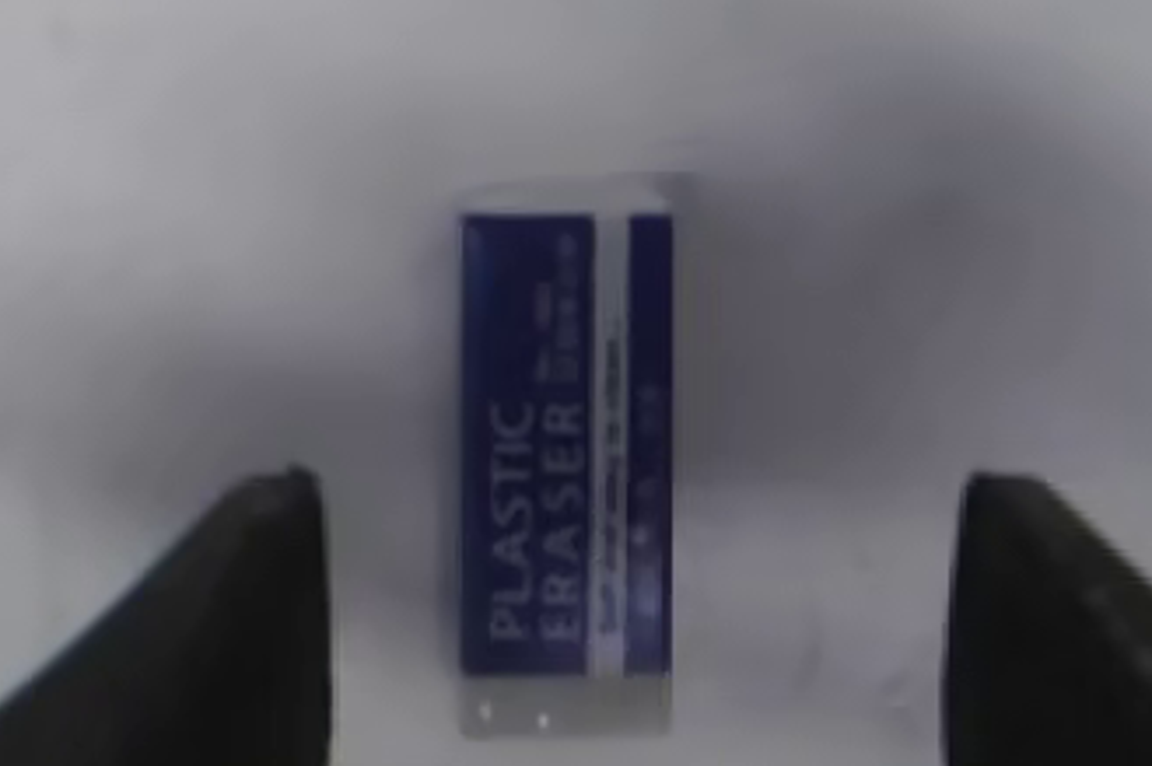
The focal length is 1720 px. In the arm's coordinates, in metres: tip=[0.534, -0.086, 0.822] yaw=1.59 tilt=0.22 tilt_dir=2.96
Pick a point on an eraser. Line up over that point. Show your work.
Eraser: pixel (572, 449)
Where the gripper would land: (613, 472)
Gap right in the image ≈ -0.003 m
Gap up in the image ≈ 0.002 m
Image right, in the arm's axes = (cos(yaw), sin(yaw)) = (cos(1.59), sin(1.59)) = (-0.019, 1.000)
Image up, in the arm's axes = (-sin(yaw), cos(yaw)) = (-1.000, -0.019)
Move = gap right × image right + gap up × image up = -0.003 × (-0.019, 1.000) + 0.002 × (-1.000, -0.019) = (-0.002, -0.003) m
New position = tip + move = (0.534, -0.086) + (-0.002, -0.003) = (0.532, -0.089) m
Length of the move = √((-0.002)² + (-0.003)²) = 0.004 m
Lined up already (within 0.02 m)? 0.004 < 0.02, so yes
